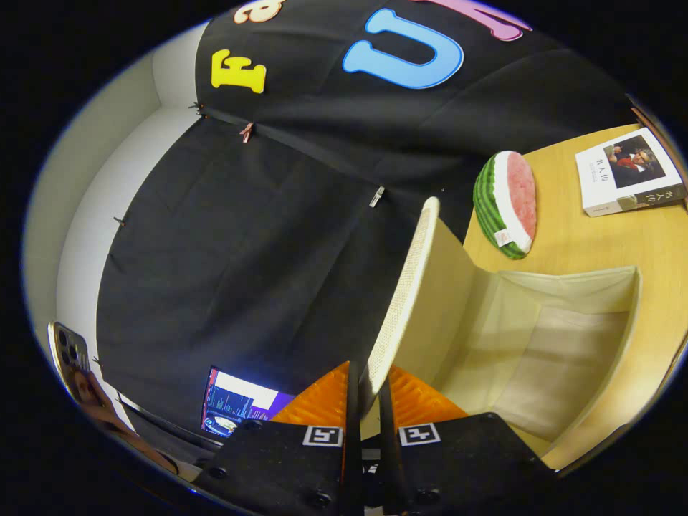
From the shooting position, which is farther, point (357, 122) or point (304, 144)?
point (304, 144)

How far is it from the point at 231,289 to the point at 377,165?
0.853 m

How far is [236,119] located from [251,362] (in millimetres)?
1350

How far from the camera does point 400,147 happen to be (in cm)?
77.0

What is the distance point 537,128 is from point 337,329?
3.610 feet

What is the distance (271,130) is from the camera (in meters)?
0.936

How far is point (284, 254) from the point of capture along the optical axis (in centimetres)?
94.0

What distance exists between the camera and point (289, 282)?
933 mm

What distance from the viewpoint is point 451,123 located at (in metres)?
0.563

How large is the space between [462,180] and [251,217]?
0.867 meters

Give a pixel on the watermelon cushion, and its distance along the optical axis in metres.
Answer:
(507,203), 0.377 metres

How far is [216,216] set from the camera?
0.919 m

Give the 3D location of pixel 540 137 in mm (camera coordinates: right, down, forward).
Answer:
(549, -420, 407)

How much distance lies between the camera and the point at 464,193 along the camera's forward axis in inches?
32.47

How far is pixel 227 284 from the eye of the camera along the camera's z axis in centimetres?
89.4

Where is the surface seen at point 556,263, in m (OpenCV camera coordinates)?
(0.402, 0.006, 0.313)

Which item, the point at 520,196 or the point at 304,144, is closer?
the point at 520,196

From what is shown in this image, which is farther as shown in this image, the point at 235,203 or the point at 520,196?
the point at 235,203

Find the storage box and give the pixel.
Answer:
(570, 359)
